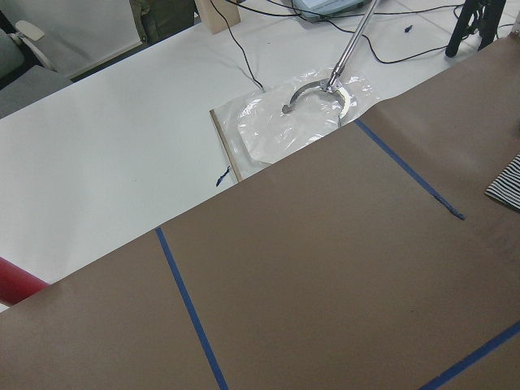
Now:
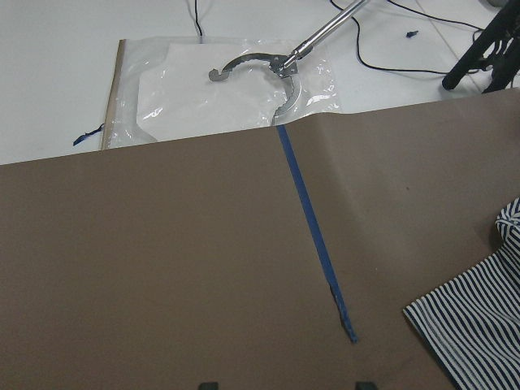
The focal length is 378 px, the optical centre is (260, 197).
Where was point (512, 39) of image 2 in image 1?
[484, 7]
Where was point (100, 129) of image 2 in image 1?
[228, 170]
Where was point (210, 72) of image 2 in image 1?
[283, 108]
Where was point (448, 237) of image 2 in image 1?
[494, 144]
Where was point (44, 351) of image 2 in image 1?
[285, 283]
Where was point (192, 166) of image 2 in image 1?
[314, 161]
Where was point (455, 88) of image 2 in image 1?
[457, 54]
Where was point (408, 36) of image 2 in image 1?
[406, 31]
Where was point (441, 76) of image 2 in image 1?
[443, 50]
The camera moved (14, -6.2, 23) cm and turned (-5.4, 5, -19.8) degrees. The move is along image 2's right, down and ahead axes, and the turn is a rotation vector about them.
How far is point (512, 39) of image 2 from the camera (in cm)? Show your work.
In image 1: (484, 7)
Lens distortion: small
With the camera's turn undone = (484, 7) rotated by (5.4, -5, 19.8) degrees = (506, 55)
Parallax in y = 55 − 39 = 16 px
Pixels from centre = 55 − 197 = -142 px
Depth = (focal length × move down − pixels from centre × move ahead) ÷ parallax = (378 × (-6.2) − (-142) × 23) ÷ 16 = (-2343.6 − (-3266)) ÷ 16 = 922.4 ÷ 16 = 57.6 cm
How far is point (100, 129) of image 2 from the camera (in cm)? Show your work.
In image 1: (228, 170)
Lens distortion: small
With the camera's turn undone = (228, 170) rotated by (5.4, -5, 19.8) degrees = (212, 119)
Parallax in x = 212 − 100 = 112 px
Pixels from centre = 212 − 260 = -48 px
Depth = (focal length × move right − pixels from centre × move ahead) ÷ parallax = (378 × 14 − (-48) × 23) ÷ 112 = (5292 − (-1104)) ÷ 112 = 6396 ÷ 112 = 57.1 cm
